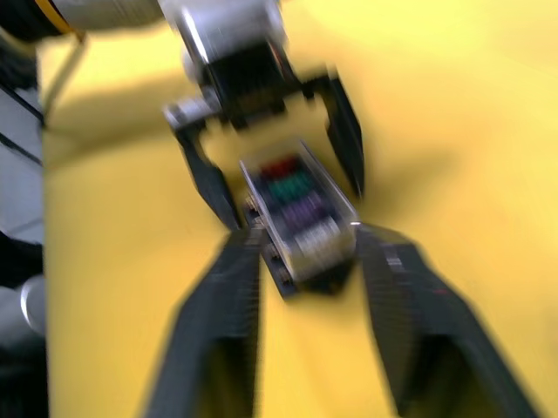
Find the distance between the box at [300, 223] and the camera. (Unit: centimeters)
17.0 centimeters.
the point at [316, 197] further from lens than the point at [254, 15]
Yes.
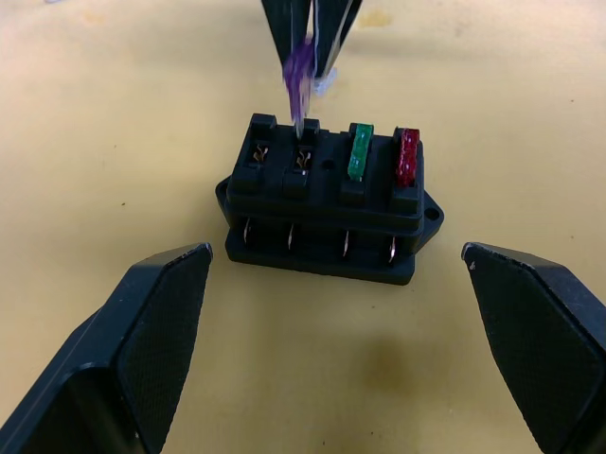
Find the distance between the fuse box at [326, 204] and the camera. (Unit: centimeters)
10.9 centimeters.
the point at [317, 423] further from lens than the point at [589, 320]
Yes.
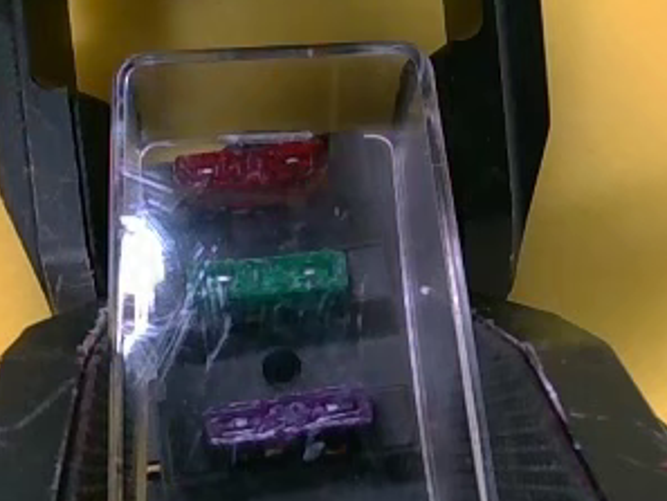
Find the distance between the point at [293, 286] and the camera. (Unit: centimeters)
10.2 centimeters.
